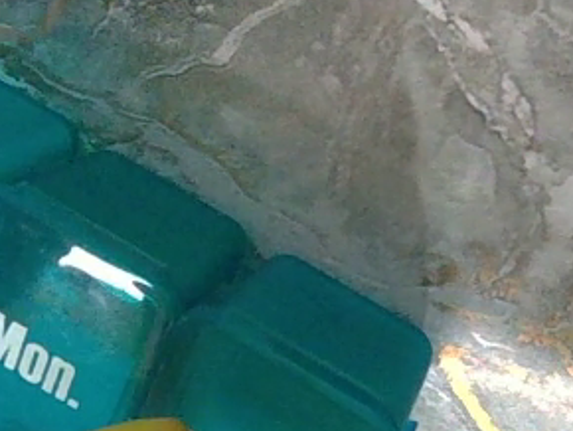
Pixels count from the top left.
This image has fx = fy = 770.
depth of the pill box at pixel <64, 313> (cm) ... 9.7
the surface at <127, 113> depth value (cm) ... 11.3
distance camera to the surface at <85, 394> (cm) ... 10.0
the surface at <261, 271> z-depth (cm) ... 10.5
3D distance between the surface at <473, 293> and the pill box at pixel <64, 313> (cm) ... 5.1
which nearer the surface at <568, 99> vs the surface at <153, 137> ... surface at <568, 99>
